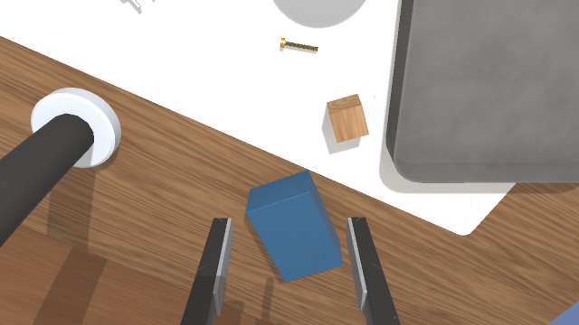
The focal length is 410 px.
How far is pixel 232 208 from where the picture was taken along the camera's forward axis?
0.513 m

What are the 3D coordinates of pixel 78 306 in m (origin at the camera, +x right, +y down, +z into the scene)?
(-0.322, 0.220, 0.618)

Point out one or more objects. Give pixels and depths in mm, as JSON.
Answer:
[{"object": "box", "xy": [294, 226], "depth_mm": 462}, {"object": "tray", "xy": [486, 92], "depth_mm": 429}, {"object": "cube", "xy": [347, 118], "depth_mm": 413}, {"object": "bolt", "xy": [297, 45], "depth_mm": 405}]

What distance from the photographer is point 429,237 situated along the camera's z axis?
20.92 inches

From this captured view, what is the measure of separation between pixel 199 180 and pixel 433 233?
308 millimetres

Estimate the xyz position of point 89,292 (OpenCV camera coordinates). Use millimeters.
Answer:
(-318, 208, 644)

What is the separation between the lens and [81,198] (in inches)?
20.00

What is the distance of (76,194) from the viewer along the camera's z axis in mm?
505

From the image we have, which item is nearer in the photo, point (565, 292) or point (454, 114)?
point (454, 114)

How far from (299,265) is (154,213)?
0.646ft

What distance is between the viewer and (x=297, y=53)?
16.34 inches

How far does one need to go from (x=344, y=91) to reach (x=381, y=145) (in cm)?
8.0

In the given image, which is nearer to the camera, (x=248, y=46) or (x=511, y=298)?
(x=248, y=46)

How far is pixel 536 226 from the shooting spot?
52.0cm

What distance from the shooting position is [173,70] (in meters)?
0.426

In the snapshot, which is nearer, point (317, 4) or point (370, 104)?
point (317, 4)

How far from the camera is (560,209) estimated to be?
50.7 centimetres

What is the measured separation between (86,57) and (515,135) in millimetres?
471
